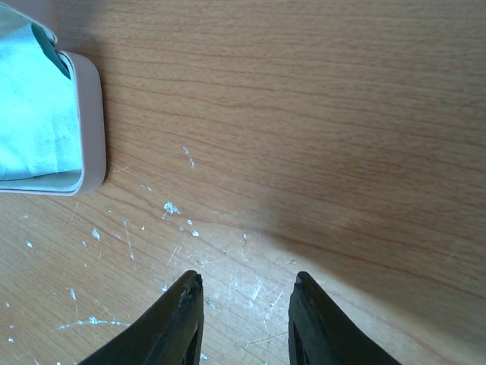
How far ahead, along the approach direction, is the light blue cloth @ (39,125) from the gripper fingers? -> Still 9 centimetres.
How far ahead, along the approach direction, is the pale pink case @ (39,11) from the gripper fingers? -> Still 7 centimetres.
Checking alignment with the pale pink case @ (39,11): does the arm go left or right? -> Going by the photo, left.
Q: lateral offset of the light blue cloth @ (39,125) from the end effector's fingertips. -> Looks like 11 centimetres left.
